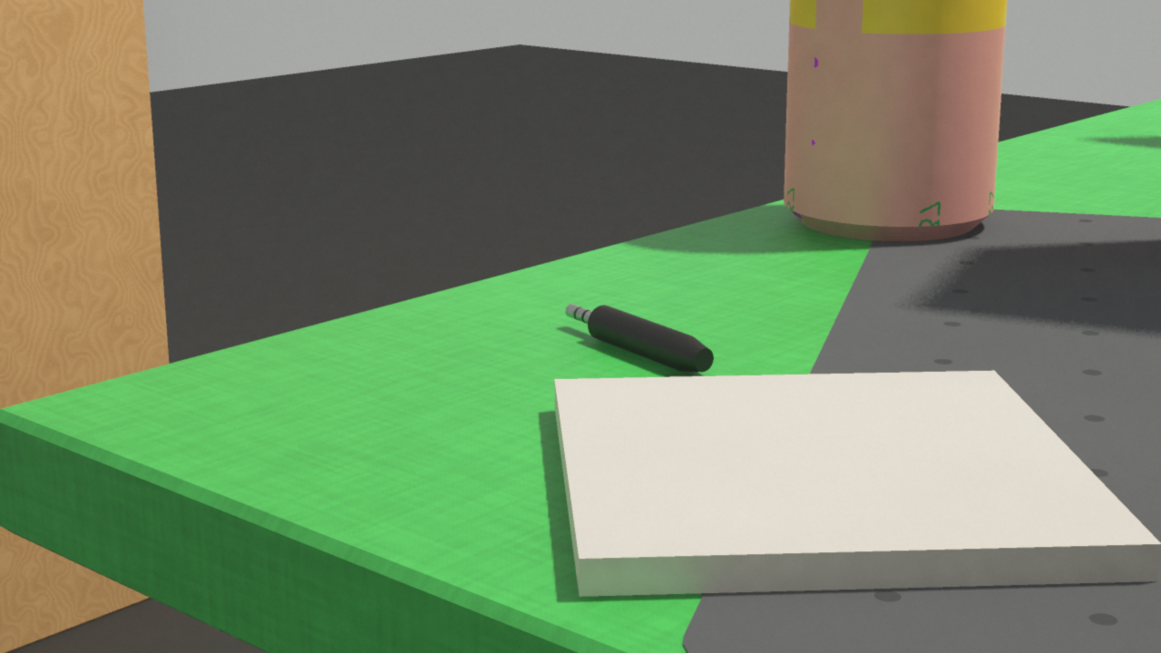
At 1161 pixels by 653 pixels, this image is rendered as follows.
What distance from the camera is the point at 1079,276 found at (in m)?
0.49

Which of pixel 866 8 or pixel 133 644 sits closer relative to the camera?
pixel 866 8

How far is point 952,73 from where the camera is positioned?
1.694ft

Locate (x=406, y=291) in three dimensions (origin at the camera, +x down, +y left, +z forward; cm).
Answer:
(-6.2, 30.9, 306.0)

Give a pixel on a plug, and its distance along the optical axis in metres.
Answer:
(644, 337), 0.411 metres

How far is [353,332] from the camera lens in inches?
17.30

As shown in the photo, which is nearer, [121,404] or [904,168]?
[121,404]

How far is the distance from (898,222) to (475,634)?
27.9 centimetres

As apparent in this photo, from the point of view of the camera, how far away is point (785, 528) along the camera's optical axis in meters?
0.29

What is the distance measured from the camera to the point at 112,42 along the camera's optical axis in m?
1.67

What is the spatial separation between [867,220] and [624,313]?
0.13m

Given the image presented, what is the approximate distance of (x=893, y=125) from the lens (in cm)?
51.9

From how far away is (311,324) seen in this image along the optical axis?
2856 millimetres

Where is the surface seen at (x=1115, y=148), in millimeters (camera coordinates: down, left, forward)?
(-72, -216, 695)

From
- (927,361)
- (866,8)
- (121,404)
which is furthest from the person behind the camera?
(866,8)

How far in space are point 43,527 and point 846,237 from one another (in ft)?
0.88

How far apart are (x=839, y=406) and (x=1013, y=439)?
0.04 m

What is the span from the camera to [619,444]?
0.34 metres
